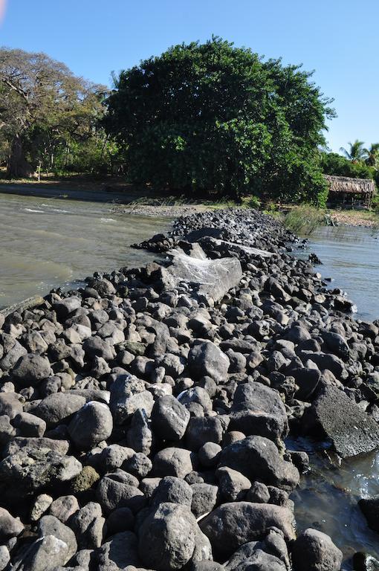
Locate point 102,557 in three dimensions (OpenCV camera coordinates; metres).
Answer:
(-0.41, 1.28, 2.28)

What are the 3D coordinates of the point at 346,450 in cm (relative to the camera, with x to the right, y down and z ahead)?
(123, 129, 380)

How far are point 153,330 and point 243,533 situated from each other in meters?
2.88

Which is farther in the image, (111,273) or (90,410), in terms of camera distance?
(111,273)

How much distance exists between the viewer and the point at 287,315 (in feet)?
23.2

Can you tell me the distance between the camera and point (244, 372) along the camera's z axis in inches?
185

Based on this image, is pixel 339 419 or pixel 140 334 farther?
pixel 140 334

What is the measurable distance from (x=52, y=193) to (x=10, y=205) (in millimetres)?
10526

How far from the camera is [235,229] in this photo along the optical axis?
17078 mm

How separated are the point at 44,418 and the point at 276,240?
1411cm

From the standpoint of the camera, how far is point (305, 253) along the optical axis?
51.8 ft

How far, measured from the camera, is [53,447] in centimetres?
298

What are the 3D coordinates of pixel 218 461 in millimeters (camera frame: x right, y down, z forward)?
(184, 1132, 3133)

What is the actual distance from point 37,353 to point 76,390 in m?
0.84

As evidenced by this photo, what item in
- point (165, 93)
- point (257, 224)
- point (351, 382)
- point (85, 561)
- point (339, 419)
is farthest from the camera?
point (165, 93)

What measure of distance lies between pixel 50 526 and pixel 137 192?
32.1 meters

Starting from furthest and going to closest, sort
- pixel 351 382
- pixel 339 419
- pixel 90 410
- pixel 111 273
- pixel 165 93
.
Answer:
pixel 165 93 > pixel 111 273 > pixel 351 382 > pixel 339 419 > pixel 90 410

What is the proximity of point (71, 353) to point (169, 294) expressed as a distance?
2.73 m

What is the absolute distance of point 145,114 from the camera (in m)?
29.7

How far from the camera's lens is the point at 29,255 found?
9.69 meters

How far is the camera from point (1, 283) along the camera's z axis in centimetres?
722

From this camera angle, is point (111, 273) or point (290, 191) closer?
point (111, 273)

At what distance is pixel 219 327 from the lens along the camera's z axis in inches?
232
